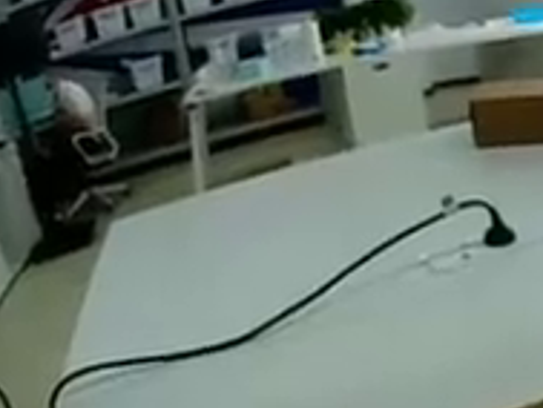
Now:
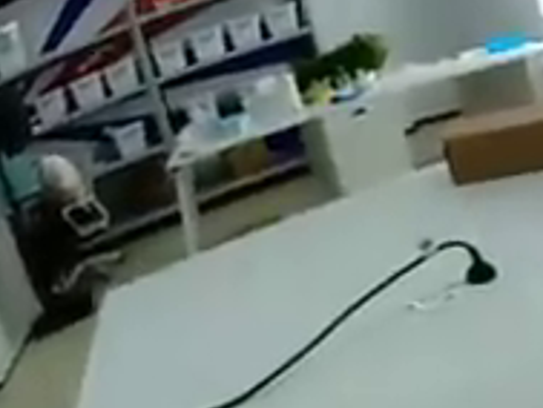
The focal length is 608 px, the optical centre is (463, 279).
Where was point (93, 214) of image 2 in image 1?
[102, 144]
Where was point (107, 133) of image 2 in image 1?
[125, 65]
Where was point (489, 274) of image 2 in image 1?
[508, 238]
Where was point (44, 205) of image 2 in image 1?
[56, 130]
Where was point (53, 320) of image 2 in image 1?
[53, 246]
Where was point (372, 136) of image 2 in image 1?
[390, 92]
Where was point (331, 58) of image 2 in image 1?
[357, 11]
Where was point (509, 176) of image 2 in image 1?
[533, 144]
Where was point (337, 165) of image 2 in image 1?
[353, 117]
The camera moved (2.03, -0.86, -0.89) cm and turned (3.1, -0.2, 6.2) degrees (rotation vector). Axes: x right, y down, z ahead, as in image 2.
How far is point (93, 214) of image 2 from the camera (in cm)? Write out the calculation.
Same point in image 1: (102, 144)
Lens distortion: too large to triangulate
Depth by eye ≈ 406.2 cm
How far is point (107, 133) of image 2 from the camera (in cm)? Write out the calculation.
Same point in image 1: (125, 65)
Lens distortion: too large to triangulate
Depth by eye ≈ 496.7 cm
